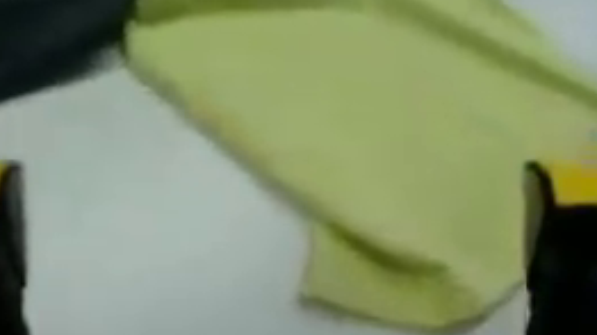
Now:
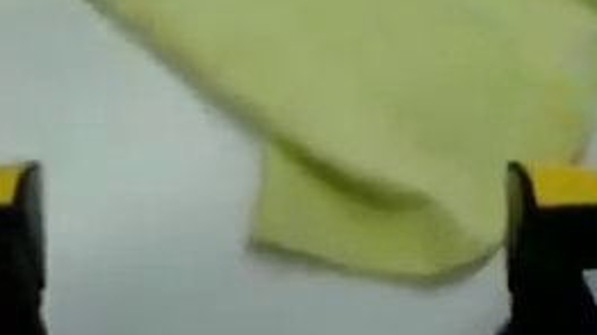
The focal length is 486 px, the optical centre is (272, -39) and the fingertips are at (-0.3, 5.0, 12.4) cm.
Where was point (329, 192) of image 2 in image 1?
[365, 261]
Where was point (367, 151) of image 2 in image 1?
[396, 229]
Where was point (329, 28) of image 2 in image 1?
[363, 130]
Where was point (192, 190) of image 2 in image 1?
[253, 257]
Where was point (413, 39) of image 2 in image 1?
[433, 140]
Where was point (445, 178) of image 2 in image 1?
[459, 251]
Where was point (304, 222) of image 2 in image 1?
[345, 282]
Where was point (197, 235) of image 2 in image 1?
[250, 292]
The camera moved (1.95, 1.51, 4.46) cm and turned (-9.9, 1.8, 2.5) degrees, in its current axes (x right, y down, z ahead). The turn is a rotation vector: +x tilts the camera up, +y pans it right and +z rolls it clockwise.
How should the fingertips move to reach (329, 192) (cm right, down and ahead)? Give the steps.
In image 1: (365, 261)
Lens distortion: too large to triangulate
Depth by eye: about 16.3 cm
Right of the camera: about 2.1 cm
Down from the camera: about 8.5 cm
From the fingertips = (right, down, depth) - fingertips = (2.1, 8.5, 16.3) - (-0.3, 5.0, 12.4) = (2.4, 3.5, 3.9) cm
Between the fingers? no
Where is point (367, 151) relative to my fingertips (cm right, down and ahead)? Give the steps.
In image 1: (396, 229)
Lens distortion: too large to triangulate
Depth by eye: about 18.0 cm
Right of the camera: about 3.8 cm
Down from the camera: about 7.5 cm
From the fingertips = (right, down, depth) - fingertips = (3.8, 7.5, 18.0) - (-0.3, 5.0, 12.4) = (4.1, 2.5, 5.6) cm
Between the fingers? no
